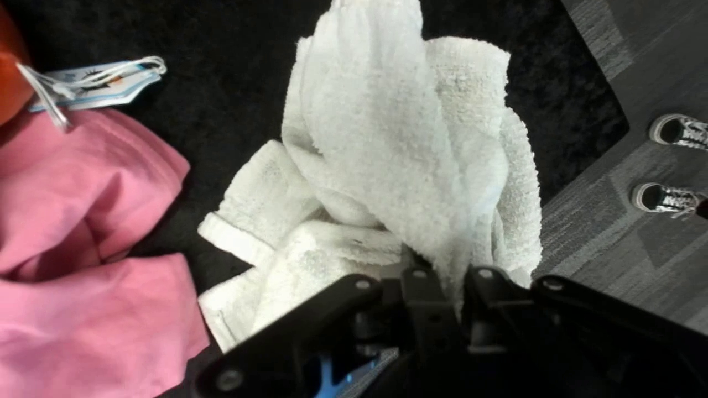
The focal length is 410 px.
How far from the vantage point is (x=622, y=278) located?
4.608 ft

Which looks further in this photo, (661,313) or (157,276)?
(661,313)

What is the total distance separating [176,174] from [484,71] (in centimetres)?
15.5

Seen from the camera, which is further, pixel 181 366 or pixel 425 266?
pixel 181 366

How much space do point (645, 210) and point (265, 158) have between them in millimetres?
1427

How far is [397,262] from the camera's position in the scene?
16.2 centimetres

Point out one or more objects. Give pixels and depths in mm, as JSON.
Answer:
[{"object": "printed tag", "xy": [105, 85], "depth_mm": 188}, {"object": "white terry towel", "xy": [387, 139], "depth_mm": 151}, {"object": "crumpled pink garment", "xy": [99, 183], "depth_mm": 168}]

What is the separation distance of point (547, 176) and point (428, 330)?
0.667 ft

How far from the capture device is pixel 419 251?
144 millimetres

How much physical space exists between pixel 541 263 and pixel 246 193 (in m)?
1.291

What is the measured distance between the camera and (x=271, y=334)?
98mm

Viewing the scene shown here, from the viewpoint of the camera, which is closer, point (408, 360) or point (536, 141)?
point (408, 360)

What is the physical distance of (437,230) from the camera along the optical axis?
0.141m

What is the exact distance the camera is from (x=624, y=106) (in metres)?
1.203

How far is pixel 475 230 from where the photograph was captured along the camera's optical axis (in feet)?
0.475

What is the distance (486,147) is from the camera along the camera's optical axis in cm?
15.5

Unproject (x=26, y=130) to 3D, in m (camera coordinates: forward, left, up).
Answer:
(0.177, 0.143, 0.031)

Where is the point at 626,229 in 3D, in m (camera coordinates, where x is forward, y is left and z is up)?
(1.342, -0.896, -0.092)
